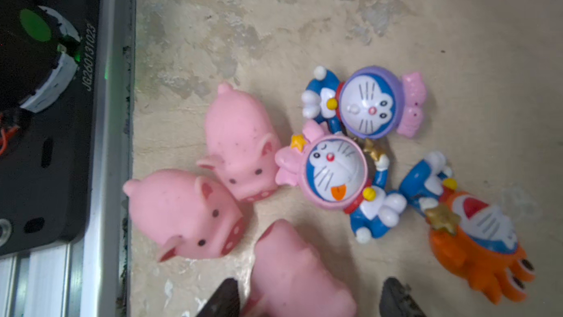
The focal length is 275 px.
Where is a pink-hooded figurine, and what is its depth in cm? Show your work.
Pixel: (333, 176)
Edge pixels: (291, 139), (399, 218)
Apparent size = sqrt((399 - 291)^2 + (218 - 139)^2) = 134 px
True size ≈ 5.0 cm
Depth = focal length * true size / apparent size = 275 * 5.0 / 134 = 10.3 cm
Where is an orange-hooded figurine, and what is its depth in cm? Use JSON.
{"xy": [478, 238], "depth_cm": 9.0}
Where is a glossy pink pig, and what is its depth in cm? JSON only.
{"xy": [304, 306], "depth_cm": 9.1}
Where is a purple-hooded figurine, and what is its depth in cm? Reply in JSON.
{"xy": [368, 103], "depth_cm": 10.9}
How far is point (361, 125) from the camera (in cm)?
11.5
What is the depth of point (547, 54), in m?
0.133
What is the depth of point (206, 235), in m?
0.109
